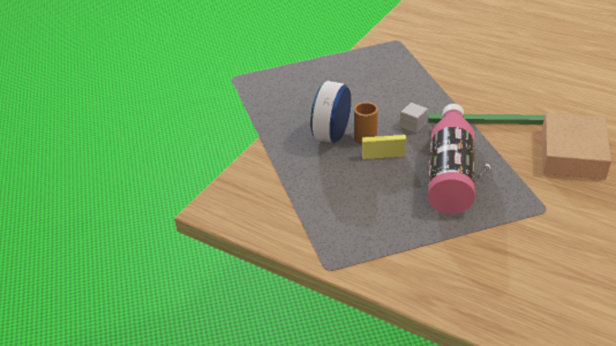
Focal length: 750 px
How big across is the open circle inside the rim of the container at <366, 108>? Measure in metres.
0.029

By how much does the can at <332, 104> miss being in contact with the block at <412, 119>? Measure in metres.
0.073

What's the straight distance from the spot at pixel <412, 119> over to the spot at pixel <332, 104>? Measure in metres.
0.131

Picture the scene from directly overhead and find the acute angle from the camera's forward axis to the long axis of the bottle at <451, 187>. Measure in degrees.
10

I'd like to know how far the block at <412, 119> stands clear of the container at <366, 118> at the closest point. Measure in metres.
0.040

